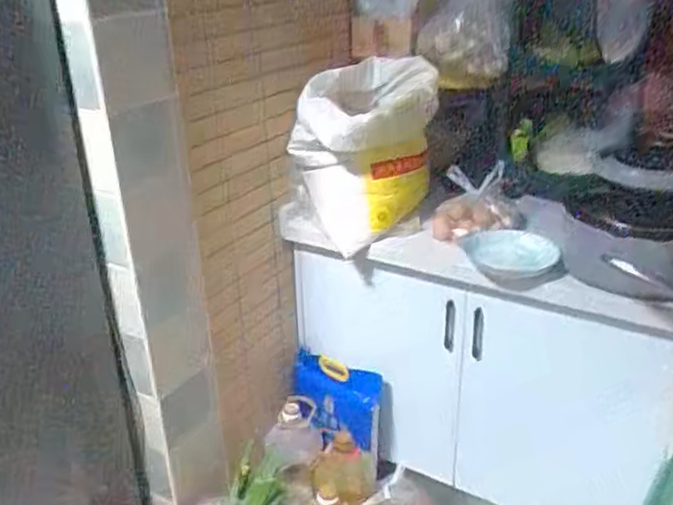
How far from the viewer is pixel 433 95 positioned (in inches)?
62.20

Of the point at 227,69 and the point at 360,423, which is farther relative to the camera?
the point at 360,423

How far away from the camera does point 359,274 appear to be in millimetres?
1633

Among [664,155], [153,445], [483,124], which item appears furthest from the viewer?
[483,124]

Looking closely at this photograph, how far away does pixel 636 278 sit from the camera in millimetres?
1347

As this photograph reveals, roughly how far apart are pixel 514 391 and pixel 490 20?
36.24 inches

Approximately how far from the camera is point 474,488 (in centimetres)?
176.6

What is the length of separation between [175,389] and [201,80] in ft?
2.181

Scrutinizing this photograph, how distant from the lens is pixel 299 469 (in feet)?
5.556

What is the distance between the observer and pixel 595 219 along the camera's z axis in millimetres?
1345

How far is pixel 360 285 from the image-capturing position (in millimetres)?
1650

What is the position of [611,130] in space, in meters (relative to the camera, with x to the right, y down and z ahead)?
(0.695, -0.307, 1.652)

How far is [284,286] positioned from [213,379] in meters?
0.372

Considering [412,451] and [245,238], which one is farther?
[412,451]

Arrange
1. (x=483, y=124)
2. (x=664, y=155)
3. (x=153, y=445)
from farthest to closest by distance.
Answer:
(x=483, y=124)
(x=153, y=445)
(x=664, y=155)

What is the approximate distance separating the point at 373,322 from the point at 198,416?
49.8 centimetres

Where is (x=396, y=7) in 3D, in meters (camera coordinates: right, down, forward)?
(0.163, -0.668, 1.786)

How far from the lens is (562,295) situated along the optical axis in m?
1.420

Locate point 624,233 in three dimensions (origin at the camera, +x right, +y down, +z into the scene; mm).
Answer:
(584, -38, 1328)

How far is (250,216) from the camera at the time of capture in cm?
158.1

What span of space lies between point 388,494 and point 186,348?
63.4 cm

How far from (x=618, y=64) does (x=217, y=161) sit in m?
1.001

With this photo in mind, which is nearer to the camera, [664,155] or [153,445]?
[664,155]
